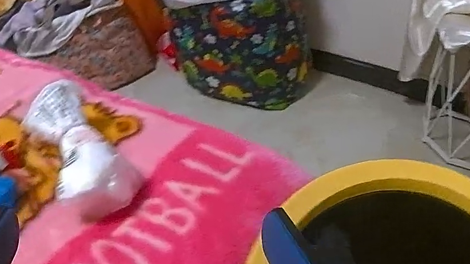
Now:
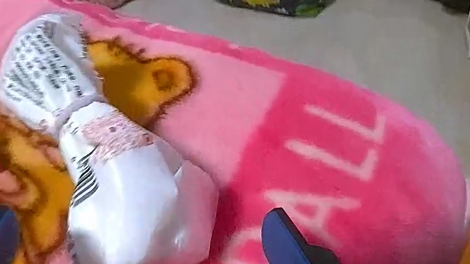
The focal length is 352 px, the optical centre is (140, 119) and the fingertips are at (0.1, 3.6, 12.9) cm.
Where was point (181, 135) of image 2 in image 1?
[125, 154]
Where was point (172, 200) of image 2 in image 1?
[112, 163]
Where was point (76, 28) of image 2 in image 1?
[77, 92]
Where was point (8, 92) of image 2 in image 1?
[36, 117]
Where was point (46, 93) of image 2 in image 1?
[58, 118]
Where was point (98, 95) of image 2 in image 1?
[84, 122]
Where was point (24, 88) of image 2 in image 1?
[46, 115]
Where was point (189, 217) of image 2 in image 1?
[120, 177]
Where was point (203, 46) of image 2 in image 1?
[152, 112]
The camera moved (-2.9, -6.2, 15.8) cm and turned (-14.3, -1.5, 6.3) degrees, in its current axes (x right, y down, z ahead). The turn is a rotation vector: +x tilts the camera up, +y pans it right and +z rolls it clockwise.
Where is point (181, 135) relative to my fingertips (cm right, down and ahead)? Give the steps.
Match in image 1: (125, 154)
Lens distortion: small
With the camera's turn undone = (125, 154) rotated by (14.3, 1.5, -6.3) degrees = (133, 67)
Disparity in y = 67 - 135 = -68 px
Pixels from centre = 67 - 119 = -52 px
Depth = (focal length · move down - pixels from centre · move ahead) / disparity = (352 · (-6.2) - (-52) · 15.8) / (-68) = (-2182.4 - (-821.6)) / (-68) = -1360.8 / (-68) = 20.0 cm
Right of the camera = (x - centre x) · depth / focal length = (181 - 140) · 20.0 / 352 = 2.3 cm
Down from the camera = (y - centre y) · depth / focal length = (135 - 119) · 20.0 / 352 = 0.9 cm
Offset = (right, down, depth) - fingertips = (2.3, 0.9, 20.0) - (0.1, 3.6, 12.9) = (2.2, -2.7, 7.1) cm
Would the fingertips close on that exact spot? no
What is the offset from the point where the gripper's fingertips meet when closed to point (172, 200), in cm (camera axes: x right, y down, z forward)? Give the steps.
Match in image 1: (112, 163)
Lens distortion: small
With the camera's turn undone = (112, 163) rotated by (14.3, 1.5, -6.3) degrees = (121, 77)
Disparity in y = 77 - 200 = -123 px
Pixels from centre = 77 - 119 = -42 px
Depth = (focal length · move down - pixels from centre · move ahead) / disparity = (352 · (-6.2) - (-42) · 15.8) / (-123) = (-2182.4 - (-663.6)) / (-123) = -1518.8 / (-123) = 12.3 cm
Right of the camera = (x - centre x) · depth / focal length = (172 - 140) · 12.3 / 352 = 1.1 cm
Down from the camera = (y - centre y) · depth / focal length = (200 - 119) · 12.3 / 352 = 2.8 cm
Offset = (right, down, depth) - fingertips = (1.1, 2.8, 12.3) - (0.1, 3.6, 12.9) = (1.0, -0.8, -0.6) cm
Would the fingertips close on that exact spot? yes
